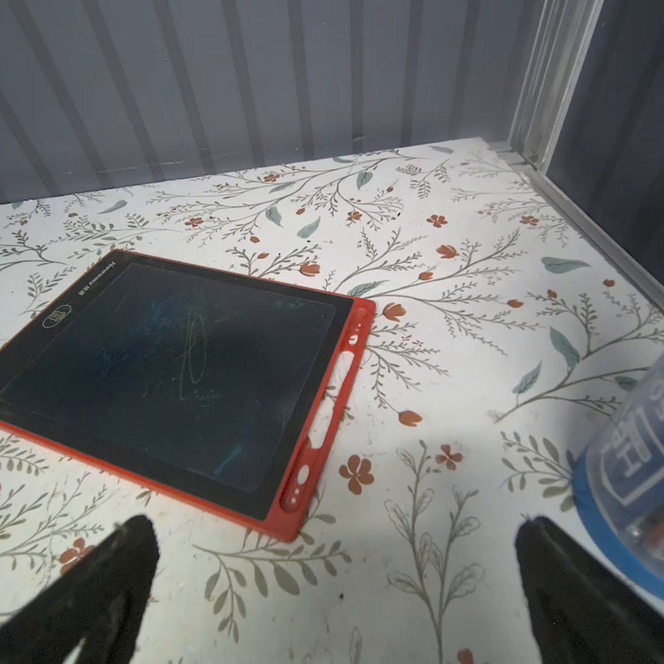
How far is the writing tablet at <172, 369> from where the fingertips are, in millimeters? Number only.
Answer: 165
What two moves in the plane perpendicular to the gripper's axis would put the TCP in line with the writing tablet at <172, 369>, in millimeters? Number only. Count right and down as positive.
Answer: [-103, 33]
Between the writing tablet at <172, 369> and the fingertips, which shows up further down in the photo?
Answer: the fingertips
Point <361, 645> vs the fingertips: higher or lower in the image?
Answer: lower
